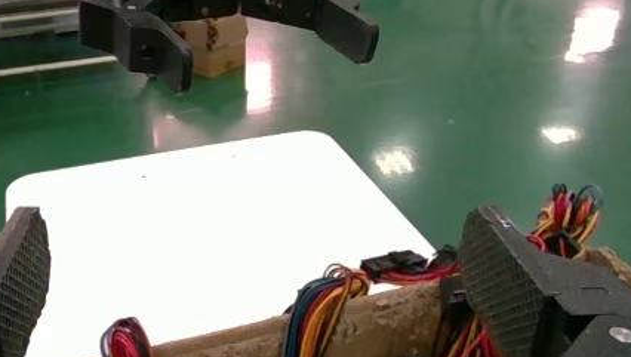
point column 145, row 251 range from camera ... 85 cm
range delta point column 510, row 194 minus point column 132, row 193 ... 119 cm
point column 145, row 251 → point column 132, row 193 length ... 15 cm
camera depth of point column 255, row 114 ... 256 cm
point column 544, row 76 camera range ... 294 cm
